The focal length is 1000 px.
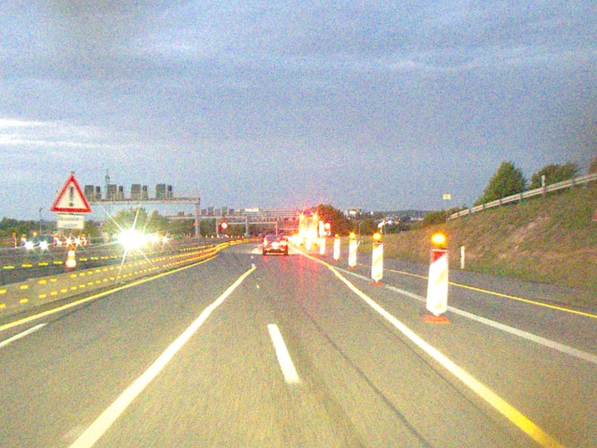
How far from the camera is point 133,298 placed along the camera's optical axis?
74.2 ft

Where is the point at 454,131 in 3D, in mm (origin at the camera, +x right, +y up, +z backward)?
(2785, 1571, -17872)

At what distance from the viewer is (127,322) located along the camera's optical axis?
16.7 metres

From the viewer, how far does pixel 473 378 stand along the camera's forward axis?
1058 cm

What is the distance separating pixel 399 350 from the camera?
1307cm

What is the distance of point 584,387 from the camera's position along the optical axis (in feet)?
32.9

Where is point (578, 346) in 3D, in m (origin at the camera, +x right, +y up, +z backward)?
(3.87, -1.61, -13.80)

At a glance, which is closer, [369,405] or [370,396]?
[369,405]

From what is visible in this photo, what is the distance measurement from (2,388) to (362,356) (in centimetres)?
471

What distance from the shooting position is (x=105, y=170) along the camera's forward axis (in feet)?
90.1

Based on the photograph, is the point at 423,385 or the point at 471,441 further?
the point at 423,385

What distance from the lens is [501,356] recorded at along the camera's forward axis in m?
12.6

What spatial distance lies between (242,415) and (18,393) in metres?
2.43

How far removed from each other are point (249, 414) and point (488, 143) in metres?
10.7

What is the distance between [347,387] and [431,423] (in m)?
1.86

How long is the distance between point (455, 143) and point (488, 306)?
4656mm

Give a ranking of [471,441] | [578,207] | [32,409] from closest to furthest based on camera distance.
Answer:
[471,441] < [32,409] < [578,207]

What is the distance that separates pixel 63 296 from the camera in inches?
874

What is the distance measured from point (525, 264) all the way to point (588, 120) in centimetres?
1718

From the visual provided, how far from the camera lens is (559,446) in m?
7.29

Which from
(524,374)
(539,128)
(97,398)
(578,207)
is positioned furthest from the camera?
(578,207)

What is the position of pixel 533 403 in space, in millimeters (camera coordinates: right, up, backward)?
(2151, -1563, -9128)

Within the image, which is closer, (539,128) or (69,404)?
(69,404)
